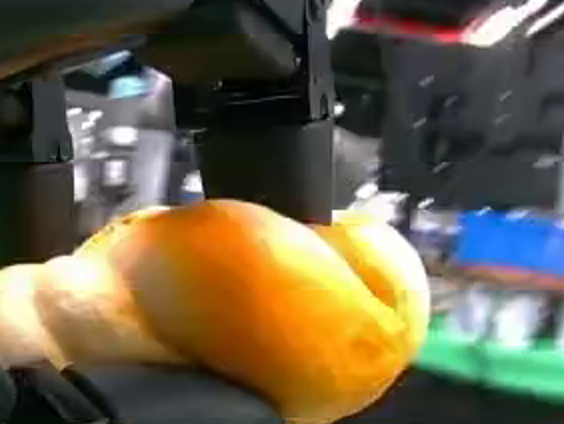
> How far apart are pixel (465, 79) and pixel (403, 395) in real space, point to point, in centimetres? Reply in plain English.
About 181.1 cm, straight-line.
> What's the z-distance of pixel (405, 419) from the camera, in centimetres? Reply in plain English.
About 94.0 cm from the camera.
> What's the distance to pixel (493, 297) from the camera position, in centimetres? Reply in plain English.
Depth: 108.2 cm.
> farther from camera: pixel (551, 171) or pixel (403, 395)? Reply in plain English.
That's pixel (551, 171).
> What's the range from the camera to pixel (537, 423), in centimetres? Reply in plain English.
95.5 cm.
